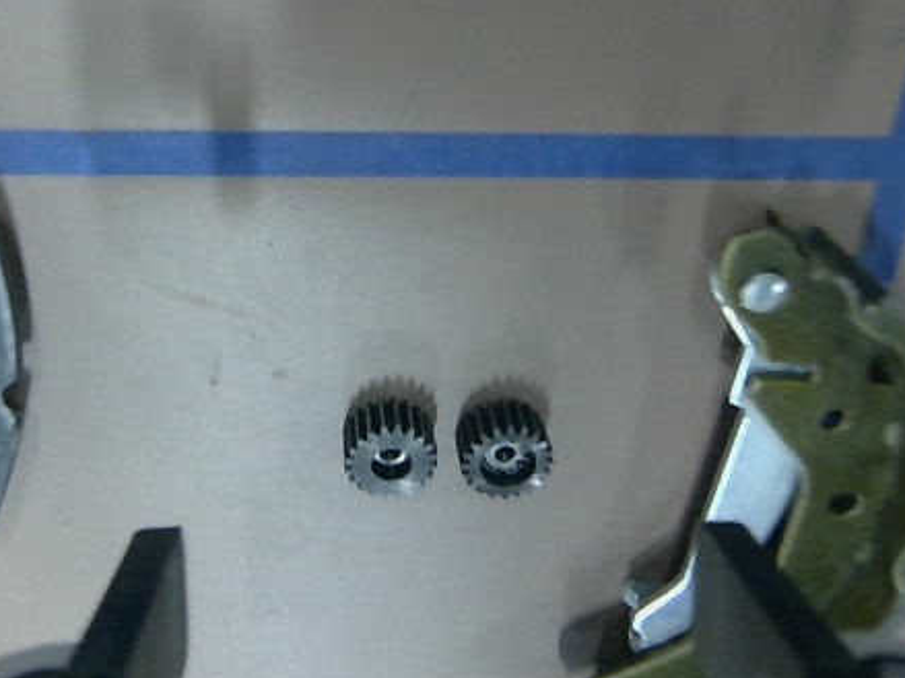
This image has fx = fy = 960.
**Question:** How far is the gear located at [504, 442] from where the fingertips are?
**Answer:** 6.2 centimeters.

